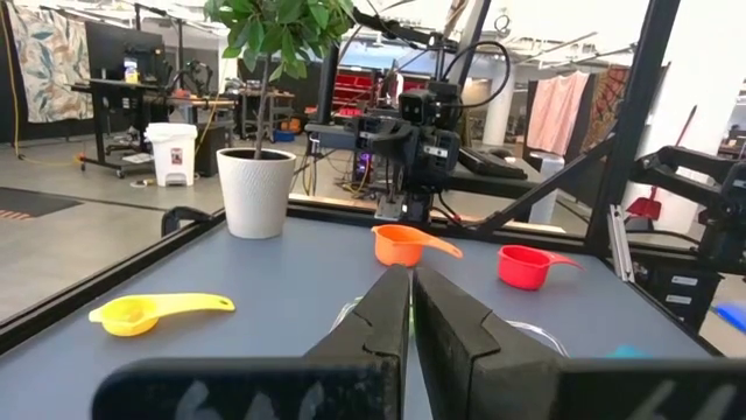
Q1. What's the camera's distance to the white plant pot (cm)? Reply in plain English.
A1. About 59.8 centimetres from the camera.

Q2. How wide should I open the fingers to get around the white plant pot (cm)? Reply in plain English.
A2. Around 10.5 centimetres across.

Q3. From this vantage point, how far off is the orange measuring cup at <400, 239> (cm)? Reply in plain English.
A3. Approximately 62.9 centimetres.

Q4. What distance is there between the orange measuring cup at <400, 239> and the yellow measuring cup at <128, 315> (cm)? Reply in plain English.
A4. Just about 38.8 centimetres.

